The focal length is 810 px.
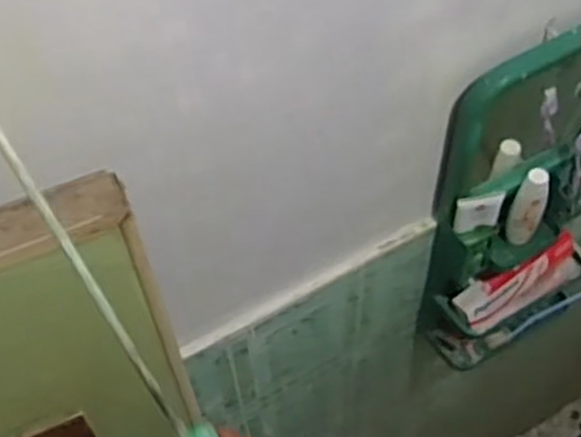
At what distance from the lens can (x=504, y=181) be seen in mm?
1106

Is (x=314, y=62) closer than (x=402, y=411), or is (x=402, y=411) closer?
(x=314, y=62)

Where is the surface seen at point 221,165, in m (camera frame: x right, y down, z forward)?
(-0.065, -0.049, 0.792)

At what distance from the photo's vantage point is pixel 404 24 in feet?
2.66

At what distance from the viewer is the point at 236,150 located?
2.605 feet

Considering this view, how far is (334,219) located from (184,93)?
321mm

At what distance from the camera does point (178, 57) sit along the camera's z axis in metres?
0.68

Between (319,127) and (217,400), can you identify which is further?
(217,400)

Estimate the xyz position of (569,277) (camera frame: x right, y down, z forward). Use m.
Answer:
(0.448, 0.094, 1.279)

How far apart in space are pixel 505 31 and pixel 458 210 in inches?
9.62

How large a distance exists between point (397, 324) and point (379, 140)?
46.9cm

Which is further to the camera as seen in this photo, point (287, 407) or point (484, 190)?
point (287, 407)

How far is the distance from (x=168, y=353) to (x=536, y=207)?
62.7cm

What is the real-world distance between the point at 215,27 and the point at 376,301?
23.19 inches

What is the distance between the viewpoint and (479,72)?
901mm

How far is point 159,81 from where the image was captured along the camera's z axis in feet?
2.23

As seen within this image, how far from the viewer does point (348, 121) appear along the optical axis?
2.849 feet

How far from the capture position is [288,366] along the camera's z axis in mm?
1195

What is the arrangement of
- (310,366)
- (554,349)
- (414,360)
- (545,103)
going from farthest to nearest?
1. (554,349)
2. (414,360)
3. (310,366)
4. (545,103)

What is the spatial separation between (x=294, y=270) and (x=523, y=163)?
355mm

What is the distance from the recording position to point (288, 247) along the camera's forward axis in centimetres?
95.2

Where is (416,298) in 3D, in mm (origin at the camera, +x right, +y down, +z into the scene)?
(195, 124, 1245)

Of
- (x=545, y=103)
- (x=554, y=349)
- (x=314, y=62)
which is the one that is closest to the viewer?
(x=314, y=62)
